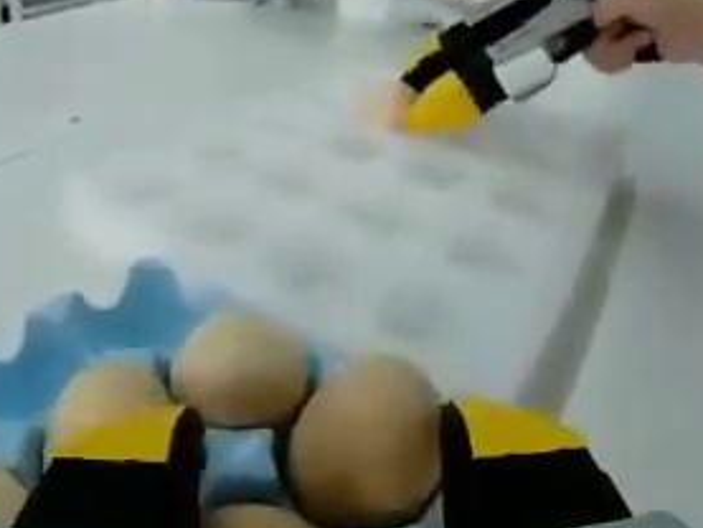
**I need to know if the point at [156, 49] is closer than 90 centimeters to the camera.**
Yes.

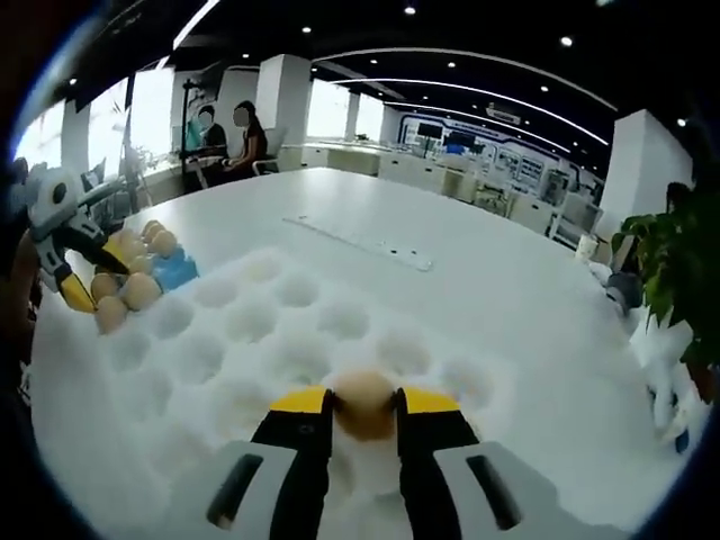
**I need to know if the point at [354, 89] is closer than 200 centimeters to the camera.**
No.

